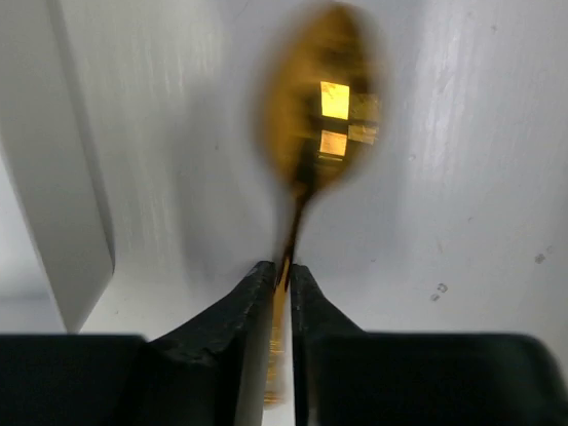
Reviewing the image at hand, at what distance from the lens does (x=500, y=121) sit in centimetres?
13.1

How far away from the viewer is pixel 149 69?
12.2 centimetres

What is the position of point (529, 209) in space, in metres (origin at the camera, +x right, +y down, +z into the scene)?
(0.090, -0.001, 0.144)

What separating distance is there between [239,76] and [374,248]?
0.250 ft

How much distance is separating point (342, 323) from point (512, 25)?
10.3 cm

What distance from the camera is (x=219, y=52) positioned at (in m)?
0.120

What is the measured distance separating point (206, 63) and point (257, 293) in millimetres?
69

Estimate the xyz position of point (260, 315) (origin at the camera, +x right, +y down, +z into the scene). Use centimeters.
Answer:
(-0.6, 2.8, 11.1)

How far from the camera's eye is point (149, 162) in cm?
13.4

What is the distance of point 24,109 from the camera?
103mm

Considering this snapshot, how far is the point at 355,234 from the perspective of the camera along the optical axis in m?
0.146

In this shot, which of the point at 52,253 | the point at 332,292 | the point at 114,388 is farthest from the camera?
the point at 332,292

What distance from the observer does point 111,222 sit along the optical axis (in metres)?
0.141

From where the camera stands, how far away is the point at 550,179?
0.139 metres

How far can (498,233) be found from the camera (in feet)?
0.485

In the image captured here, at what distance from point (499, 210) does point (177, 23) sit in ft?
0.407

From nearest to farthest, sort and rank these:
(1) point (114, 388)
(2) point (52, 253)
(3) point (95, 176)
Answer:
(1) point (114, 388) → (2) point (52, 253) → (3) point (95, 176)

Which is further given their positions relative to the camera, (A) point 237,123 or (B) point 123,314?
(B) point 123,314

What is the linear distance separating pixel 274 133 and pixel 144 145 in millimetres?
42

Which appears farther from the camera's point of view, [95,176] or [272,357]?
[272,357]

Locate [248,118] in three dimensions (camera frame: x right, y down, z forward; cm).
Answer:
(-1.1, -3.0, 12.8)
